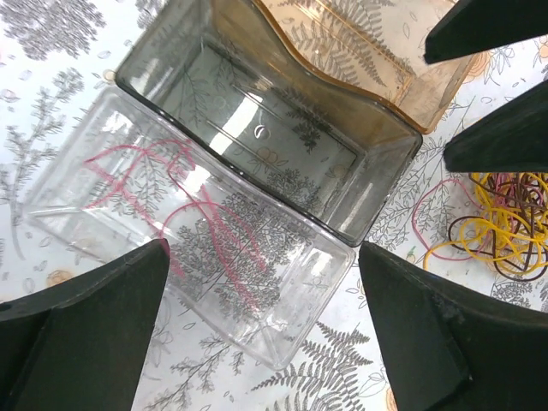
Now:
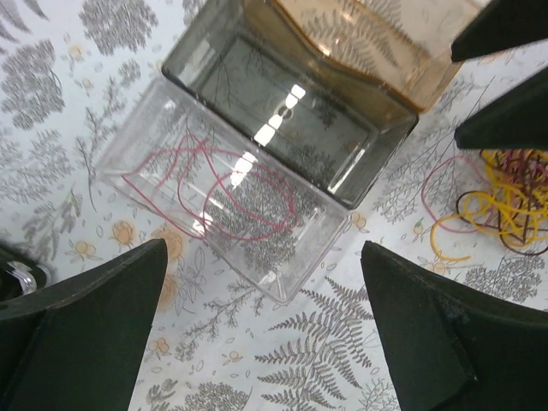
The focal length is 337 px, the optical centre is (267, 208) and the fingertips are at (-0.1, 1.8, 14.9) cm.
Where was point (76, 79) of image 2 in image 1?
out of view
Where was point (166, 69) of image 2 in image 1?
[121, 78]
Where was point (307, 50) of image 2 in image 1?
[291, 60]
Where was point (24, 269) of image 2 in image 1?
out of view
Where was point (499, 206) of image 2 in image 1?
[495, 231]
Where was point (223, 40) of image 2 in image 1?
[188, 48]
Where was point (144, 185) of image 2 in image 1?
[90, 223]
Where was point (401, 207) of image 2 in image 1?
[392, 236]
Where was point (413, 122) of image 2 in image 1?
[417, 144]
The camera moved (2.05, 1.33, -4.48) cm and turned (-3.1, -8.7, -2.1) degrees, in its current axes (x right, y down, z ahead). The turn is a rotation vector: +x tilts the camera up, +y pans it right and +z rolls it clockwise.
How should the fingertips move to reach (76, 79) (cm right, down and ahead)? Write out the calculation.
Same point in image 1: out of view, so can't triangulate
Estimated depth ≈ 27.9 cm
Right of the camera ≈ -16.0 cm
Down from the camera ≈ -10.9 cm
Offset = (right, down, depth) - fingertips = (-16.0, -10.9, 27.9) - (-0.1, 1.8, 14.9) = (-15.9, -12.7, 13.0) cm
Between the fingers? no
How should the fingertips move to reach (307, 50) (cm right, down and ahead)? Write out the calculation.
Same point in image 1: (291, 60)
Lens distortion: small
Without the rotation = (291, 60) rotated by (3.1, 8.7, 2.1) degrees = (351, 36)
Shift in x = 351 - 307 = 44 px
Pixels from centre = 351 - 267 = 84 px
Depth = (focal length · move right - pixels from centre · move ahead) / shift = (337 · 2.05 - 84 · (-4.48)) / 44 = (690.85 - (-376.32)) / 44 = 1067.17 / 44 = 24.3 cm
Right of the camera = (x - centre x) · depth / focal length = (307 - 267) · 24.3 / 337 = 2.9 cm
Down from the camera = (y - centre y) · depth / focal length = (50 - 208) · 24.3 / 337 = -11.4 cm
Offset = (right, down, depth) - fingertips = (2.9, -11.4, 24.3) - (-0.1, 1.8, 14.9) = (3.0, -13.2, 9.4) cm
Between the fingers? no
